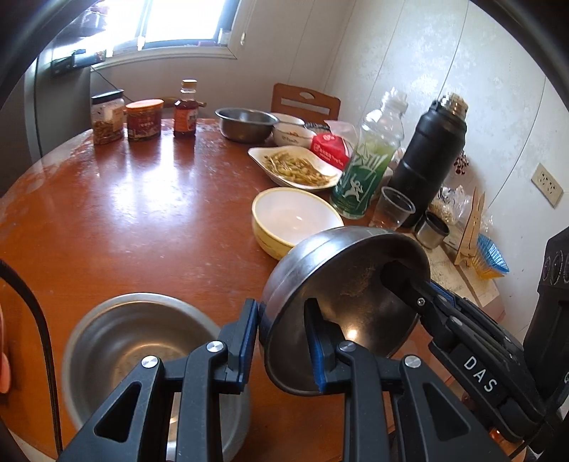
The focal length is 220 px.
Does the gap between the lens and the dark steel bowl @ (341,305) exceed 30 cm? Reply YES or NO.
NO
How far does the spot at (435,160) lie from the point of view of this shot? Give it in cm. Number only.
29.7
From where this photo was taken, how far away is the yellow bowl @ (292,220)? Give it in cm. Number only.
29.3
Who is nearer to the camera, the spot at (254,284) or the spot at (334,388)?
spot at (334,388)
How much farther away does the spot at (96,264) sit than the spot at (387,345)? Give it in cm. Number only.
4.8
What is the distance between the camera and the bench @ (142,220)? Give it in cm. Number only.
25.1
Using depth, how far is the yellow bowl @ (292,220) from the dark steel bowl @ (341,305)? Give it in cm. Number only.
16.8
